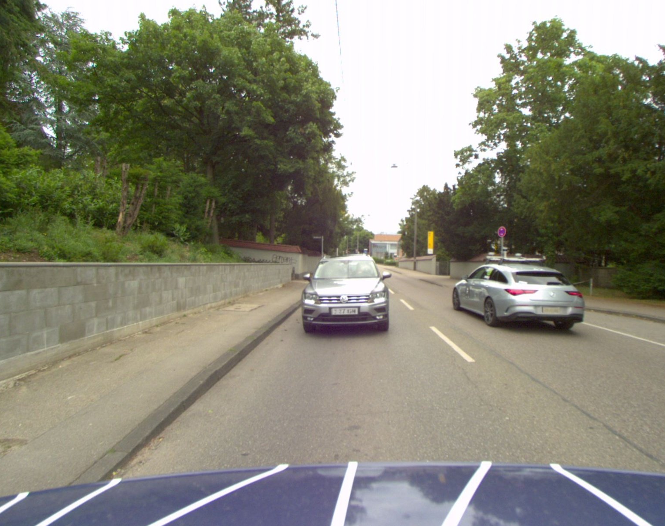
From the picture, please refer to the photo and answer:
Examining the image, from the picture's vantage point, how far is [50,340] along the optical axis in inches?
206

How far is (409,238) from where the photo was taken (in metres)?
65.4

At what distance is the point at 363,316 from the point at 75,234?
324 inches

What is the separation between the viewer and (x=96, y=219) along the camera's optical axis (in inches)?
476

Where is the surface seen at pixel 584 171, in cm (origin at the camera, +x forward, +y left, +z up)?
(1672, -1109, 400)

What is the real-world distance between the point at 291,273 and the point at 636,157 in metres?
17.7

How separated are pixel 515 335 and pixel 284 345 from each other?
443cm

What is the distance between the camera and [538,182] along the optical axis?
15.3 m

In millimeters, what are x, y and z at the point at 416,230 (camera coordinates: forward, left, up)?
(54109, -11886, 4522)

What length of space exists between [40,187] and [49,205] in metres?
0.44

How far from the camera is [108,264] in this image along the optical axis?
8479 mm

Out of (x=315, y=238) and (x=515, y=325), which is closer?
(x=515, y=325)

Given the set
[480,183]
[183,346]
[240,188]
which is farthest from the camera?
[480,183]

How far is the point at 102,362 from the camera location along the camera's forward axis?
5908 millimetres

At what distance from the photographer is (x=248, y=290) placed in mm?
14575

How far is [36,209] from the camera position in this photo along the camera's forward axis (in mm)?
9857

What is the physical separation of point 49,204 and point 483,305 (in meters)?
10.8

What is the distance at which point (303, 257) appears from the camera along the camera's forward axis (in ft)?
91.8

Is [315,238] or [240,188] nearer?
[240,188]

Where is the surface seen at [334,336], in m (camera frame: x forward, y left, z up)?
(8.52, -0.09, -1.58)

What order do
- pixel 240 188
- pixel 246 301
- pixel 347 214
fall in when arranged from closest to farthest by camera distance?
pixel 246 301
pixel 240 188
pixel 347 214

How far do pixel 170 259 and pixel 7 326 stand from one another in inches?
260

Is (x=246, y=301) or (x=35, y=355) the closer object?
(x=35, y=355)
